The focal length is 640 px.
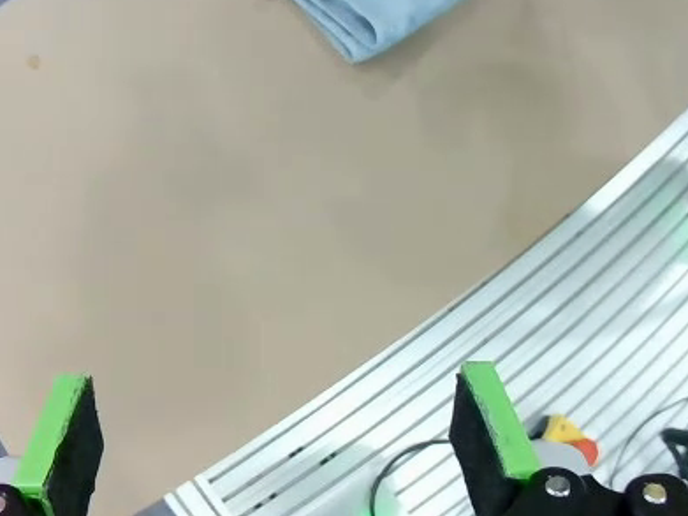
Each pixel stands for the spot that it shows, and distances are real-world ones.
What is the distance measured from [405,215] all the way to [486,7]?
0.907ft

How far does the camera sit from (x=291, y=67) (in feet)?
2.249

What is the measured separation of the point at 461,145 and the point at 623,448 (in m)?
0.479

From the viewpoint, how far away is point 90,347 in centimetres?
63.3

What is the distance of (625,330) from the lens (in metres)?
0.821

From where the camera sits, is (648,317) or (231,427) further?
(648,317)

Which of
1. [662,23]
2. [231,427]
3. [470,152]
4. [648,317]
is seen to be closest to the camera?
[231,427]

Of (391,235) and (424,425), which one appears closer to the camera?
(391,235)

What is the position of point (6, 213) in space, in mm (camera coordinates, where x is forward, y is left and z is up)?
(642, 375, 45)

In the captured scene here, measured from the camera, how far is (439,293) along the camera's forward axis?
0.667 metres

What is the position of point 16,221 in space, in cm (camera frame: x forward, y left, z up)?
(64.2, 36.1, 3.7)

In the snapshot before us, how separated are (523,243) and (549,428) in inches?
9.59

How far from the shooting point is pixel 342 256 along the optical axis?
66.5cm

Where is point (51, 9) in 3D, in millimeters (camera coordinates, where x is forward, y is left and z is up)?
(675, 350, 299)

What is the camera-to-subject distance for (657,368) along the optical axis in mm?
819

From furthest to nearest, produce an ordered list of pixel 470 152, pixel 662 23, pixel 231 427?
1. pixel 662 23
2. pixel 470 152
3. pixel 231 427

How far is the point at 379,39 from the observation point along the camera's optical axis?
69.0cm

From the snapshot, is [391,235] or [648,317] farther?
[648,317]

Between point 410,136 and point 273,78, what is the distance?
0.539 feet

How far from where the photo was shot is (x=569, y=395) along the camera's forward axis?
80.5 centimetres

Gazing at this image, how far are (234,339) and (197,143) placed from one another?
213 millimetres

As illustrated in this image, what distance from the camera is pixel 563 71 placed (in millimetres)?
711

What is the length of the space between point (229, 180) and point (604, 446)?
603 mm
